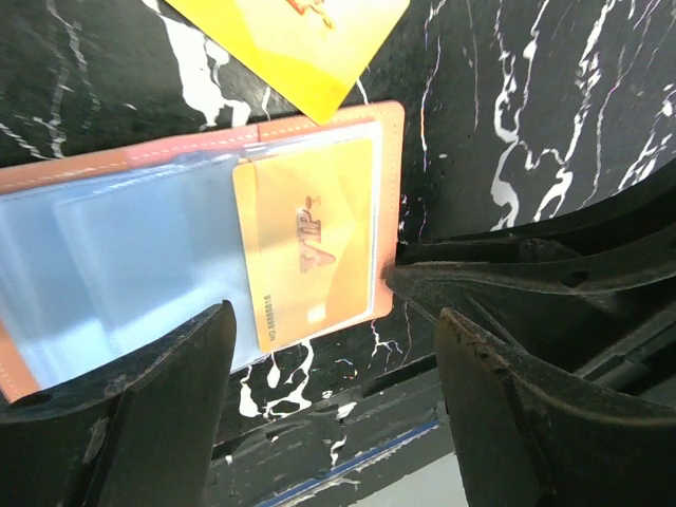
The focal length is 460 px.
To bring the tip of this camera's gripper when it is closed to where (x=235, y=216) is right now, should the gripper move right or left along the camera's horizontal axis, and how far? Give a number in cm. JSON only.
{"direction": "left", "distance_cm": 3.3}

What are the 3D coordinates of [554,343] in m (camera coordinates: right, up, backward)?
(0.083, -0.035, -0.173)

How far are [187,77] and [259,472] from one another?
224 mm

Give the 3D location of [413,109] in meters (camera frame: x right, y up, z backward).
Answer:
(0.030, 0.058, -0.183)

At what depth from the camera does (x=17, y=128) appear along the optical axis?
123mm

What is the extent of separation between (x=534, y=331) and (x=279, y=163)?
0.380 ft

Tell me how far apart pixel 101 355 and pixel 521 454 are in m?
0.144

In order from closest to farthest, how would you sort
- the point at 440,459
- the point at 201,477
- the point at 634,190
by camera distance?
the point at 201,477, the point at 634,190, the point at 440,459

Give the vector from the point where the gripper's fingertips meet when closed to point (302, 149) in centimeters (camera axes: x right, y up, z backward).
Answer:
(-1.0, 5.5, -1.0)

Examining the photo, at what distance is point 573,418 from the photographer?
6.2cm

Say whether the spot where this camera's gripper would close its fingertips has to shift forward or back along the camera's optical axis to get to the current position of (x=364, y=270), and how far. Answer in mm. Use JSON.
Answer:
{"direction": "forward", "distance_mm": 54}

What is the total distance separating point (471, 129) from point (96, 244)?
158 mm

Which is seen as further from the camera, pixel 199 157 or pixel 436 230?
pixel 436 230

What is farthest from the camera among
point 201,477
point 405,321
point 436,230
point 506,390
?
point 405,321

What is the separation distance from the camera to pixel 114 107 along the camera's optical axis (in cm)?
13.2

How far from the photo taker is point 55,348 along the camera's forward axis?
154 millimetres

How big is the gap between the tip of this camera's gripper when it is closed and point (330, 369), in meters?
0.105

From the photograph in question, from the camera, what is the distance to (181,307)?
0.168m

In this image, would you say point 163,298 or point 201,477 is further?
point 163,298

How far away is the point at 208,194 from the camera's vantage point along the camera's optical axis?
0.495ft

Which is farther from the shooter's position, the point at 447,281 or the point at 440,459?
the point at 440,459

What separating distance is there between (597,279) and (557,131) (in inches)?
4.56

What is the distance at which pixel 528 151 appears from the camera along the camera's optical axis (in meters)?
0.230

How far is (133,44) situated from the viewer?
12.6 centimetres

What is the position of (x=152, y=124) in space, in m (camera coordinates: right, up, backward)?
(-0.056, 0.039, -0.139)

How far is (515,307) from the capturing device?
176 millimetres

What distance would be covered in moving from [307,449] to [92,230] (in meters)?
0.197
